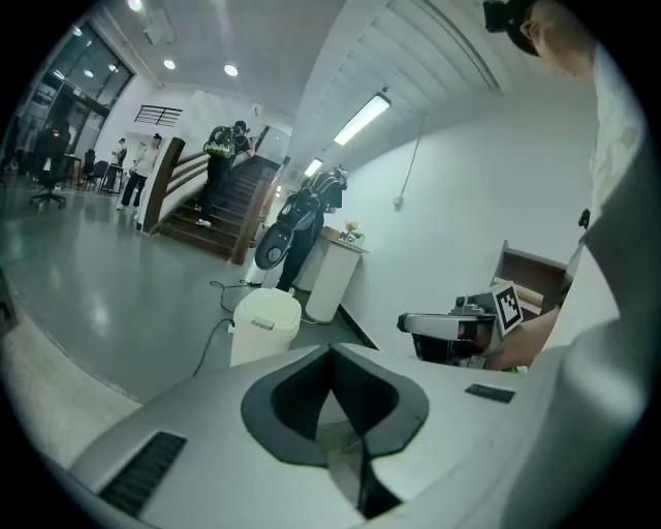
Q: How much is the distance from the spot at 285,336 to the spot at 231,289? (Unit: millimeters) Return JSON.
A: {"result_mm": 1167}
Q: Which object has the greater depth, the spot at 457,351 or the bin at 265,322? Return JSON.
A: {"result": "bin at 265,322"}
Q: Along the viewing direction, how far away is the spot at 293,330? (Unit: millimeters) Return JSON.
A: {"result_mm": 504}
